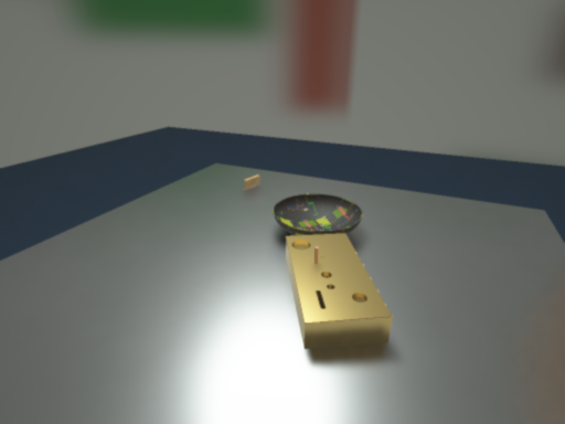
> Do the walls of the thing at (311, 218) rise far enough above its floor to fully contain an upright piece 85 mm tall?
no
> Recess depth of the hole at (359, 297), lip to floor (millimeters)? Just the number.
8
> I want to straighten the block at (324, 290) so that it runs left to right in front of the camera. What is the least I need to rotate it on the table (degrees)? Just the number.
84
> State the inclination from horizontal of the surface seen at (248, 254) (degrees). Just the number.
0
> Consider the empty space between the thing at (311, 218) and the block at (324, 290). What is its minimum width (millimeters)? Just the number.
6
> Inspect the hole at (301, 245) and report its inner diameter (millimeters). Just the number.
32
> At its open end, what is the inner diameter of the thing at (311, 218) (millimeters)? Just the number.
181
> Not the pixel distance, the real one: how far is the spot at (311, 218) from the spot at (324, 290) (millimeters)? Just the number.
309
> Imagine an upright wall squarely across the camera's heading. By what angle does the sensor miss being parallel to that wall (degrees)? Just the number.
25
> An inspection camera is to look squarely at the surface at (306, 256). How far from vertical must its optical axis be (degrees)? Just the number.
0
